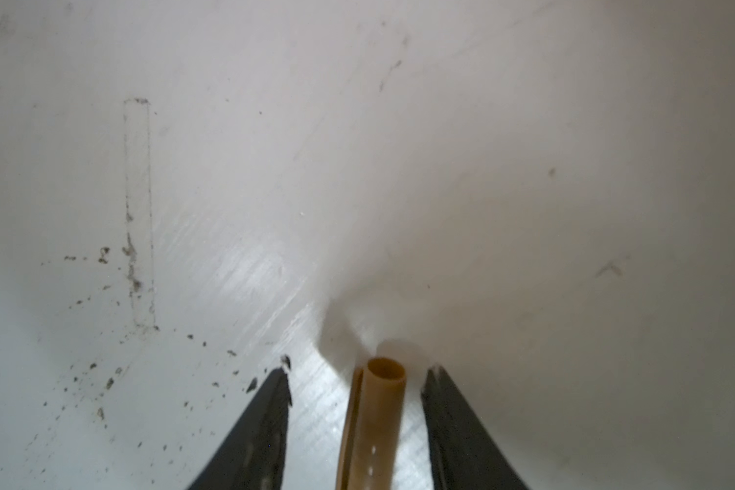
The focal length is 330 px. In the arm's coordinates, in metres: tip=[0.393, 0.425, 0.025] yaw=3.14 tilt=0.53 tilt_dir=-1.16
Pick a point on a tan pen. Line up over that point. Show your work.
Tan pen: at (378, 381)
Going straight down, the gripper lands at: (359, 370)
Offset right in the picture ≈ 0.007 m
Offset up in the picture ≈ 0.000 m
Picture right, in the arm's axes = (cos(yaw), sin(yaw)) = (cos(3.14), sin(3.14)) = (-1.000, 0.002)
Picture up, in the arm's axes = (-sin(yaw), cos(yaw)) = (-0.002, -1.000)
Move = offset right × picture right + offset up × picture up = 0.007 × (-1.000, 0.002) + 0.000 × (-0.002, -1.000) = (-0.007, 0.000) m
Target = tip + move = (0.393, 0.425) + (-0.007, 0.000) = (0.386, 0.425) m
Distance to move = √((-0.007)² + 0.000²) = 0.007 m
Already lined up (within 0.02 m)? 0.007 < 0.02, so yes
